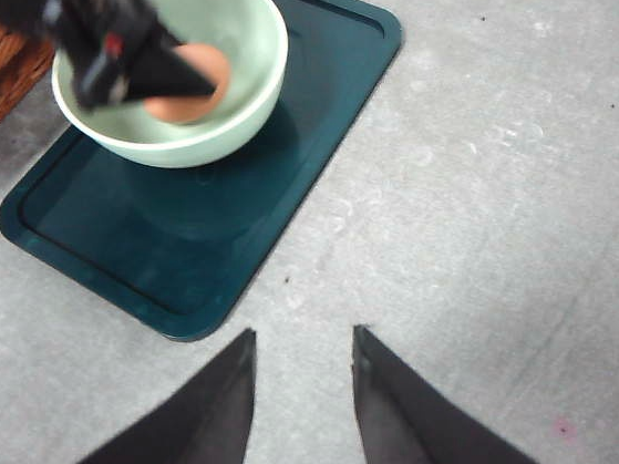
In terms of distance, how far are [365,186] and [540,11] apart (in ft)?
0.632

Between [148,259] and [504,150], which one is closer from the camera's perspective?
[148,259]

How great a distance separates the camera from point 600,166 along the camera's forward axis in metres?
0.308

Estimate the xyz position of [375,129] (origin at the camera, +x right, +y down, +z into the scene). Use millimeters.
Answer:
(44, -68, 329)

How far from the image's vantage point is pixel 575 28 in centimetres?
35.5

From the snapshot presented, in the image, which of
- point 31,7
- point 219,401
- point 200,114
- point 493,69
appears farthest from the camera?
point 493,69

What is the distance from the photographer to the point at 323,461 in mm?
249

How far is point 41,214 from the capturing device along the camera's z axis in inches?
12.18

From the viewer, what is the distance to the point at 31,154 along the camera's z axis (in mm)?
334

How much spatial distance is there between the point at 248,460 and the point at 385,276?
0.394 feet

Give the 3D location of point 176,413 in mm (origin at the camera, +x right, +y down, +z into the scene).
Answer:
(-22, 30, 84)

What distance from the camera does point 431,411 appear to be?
3.33 inches

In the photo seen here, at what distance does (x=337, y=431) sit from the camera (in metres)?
0.254

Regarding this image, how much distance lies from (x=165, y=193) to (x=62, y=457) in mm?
154

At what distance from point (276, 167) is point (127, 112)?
10.1 centimetres

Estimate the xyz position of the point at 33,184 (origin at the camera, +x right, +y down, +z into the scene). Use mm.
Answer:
(-174, -30, 316)

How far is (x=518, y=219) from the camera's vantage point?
29.7 centimetres

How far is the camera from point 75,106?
0.277m

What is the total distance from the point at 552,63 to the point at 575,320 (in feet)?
0.585

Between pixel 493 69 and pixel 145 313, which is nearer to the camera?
pixel 145 313

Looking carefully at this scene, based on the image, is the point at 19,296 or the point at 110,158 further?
the point at 110,158

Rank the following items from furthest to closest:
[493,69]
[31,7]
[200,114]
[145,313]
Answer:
1. [493,69]
2. [200,114]
3. [145,313]
4. [31,7]

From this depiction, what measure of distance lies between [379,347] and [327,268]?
17.8 cm
